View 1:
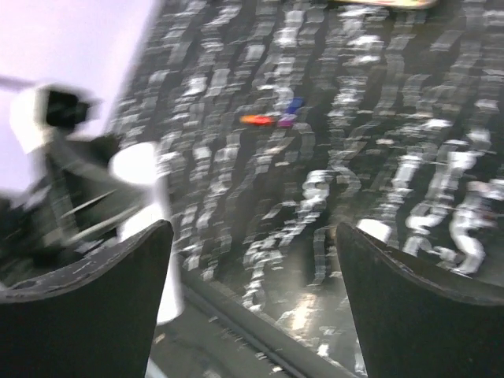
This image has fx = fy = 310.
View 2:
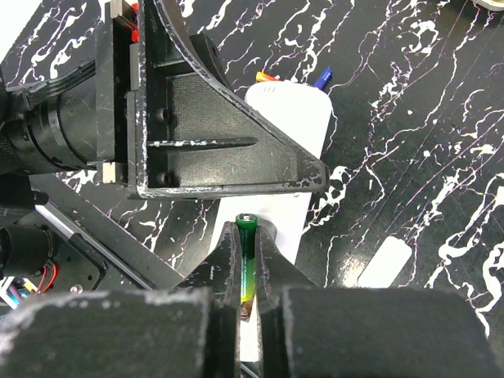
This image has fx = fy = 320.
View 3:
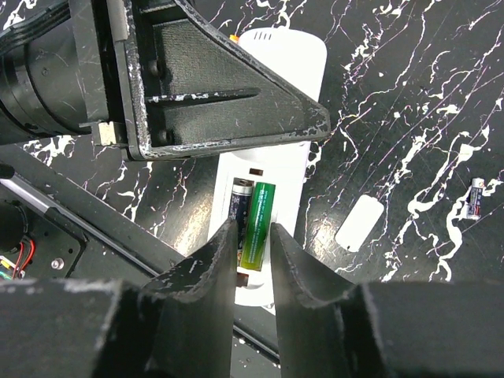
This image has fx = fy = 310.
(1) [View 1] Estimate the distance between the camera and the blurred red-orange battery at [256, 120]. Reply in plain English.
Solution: Roughly 462 mm.
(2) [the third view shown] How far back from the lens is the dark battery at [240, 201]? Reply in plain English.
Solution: Somewhere near 152 mm.
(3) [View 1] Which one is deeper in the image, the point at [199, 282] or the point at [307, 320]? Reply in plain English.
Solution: The point at [199, 282] is further away.
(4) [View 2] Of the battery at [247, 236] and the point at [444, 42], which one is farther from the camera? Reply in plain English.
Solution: The more distant is the point at [444, 42].
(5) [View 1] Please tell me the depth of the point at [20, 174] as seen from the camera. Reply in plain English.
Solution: Looks like 630 mm.
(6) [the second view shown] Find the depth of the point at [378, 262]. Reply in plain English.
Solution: It's 319 mm away.
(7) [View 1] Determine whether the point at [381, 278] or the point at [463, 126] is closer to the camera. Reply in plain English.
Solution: The point at [381, 278] sits closer.
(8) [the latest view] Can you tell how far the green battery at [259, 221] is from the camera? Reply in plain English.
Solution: I'd say 150 mm.
